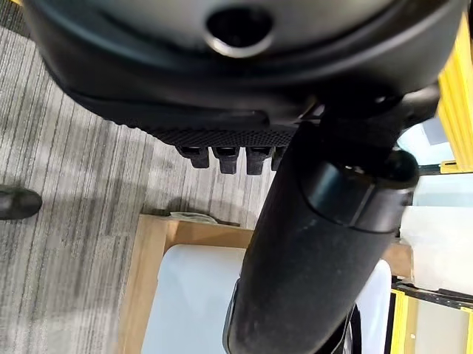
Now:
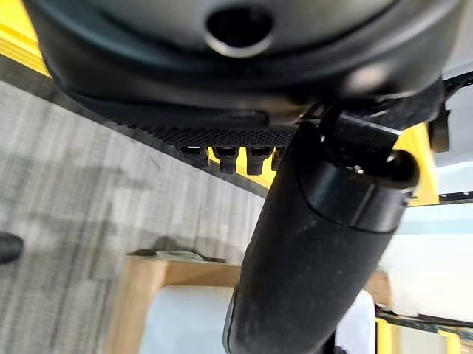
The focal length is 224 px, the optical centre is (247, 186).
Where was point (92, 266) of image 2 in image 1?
[109, 223]
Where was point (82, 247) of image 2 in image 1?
[98, 205]
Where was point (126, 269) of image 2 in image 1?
[140, 228]
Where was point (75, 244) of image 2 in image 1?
[90, 201]
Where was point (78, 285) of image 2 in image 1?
[97, 240]
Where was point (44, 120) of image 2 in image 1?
hidden
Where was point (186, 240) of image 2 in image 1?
[200, 203]
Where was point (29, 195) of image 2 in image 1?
[43, 151]
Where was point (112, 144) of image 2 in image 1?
hidden
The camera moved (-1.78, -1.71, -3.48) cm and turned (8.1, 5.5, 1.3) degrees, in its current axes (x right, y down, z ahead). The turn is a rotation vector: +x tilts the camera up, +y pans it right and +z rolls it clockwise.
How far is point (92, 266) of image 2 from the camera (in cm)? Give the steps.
Match in image 1: (109, 223)
Lens distortion: small
With the camera's turn undone = (109, 223) rotated by (-8.1, -5.5, -1.3) degrees = (73, 264)
Shift in x = 73 - 92 = -19 px
Pixels from centre = 73 - 247 = -174 px
Depth = (focal length * move right - pixels from centre * move ahead) / shift = (224 * (-1.78) - (-174) * (-3.48)) / (-19) = (-398.72 - 605.52) / (-19) = -1004.24 / (-19) = 52.9 cm
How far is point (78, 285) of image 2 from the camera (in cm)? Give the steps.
Match in image 1: (97, 240)
Lens distortion: small
With the camera's turn undone = (97, 240) rotated by (-8.1, -5.5, -1.3) degrees = (57, 285)
Shift in x = 57 - 78 = -21 px
Pixels from centre = 57 - 247 = -190 px
Depth = (focal length * move right - pixels from centre * move ahead) / shift = (224 * (-1.78) - (-190) * (-3.48)) / (-21) = (-398.72 - 661.2) / (-21) = -1059.92 / (-21) = 50.5 cm
